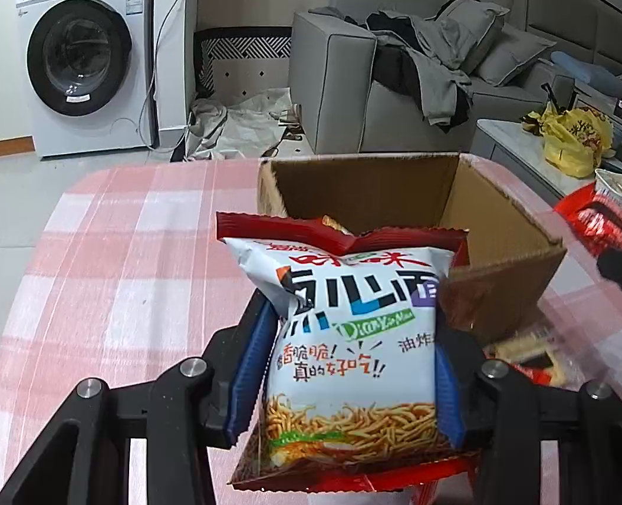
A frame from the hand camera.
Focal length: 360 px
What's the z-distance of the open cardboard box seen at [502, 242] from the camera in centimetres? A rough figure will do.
Around 29 centimeters.
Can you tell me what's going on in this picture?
A gripper with black arms and blue pads is holding a bag of noodle snacks near an open cardboard box on a checkered tablecloth, with a living area behind.
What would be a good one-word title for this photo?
Snacktime
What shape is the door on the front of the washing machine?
Round
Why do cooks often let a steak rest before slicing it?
Resting helps the meat hold on to its juices when it's cut.
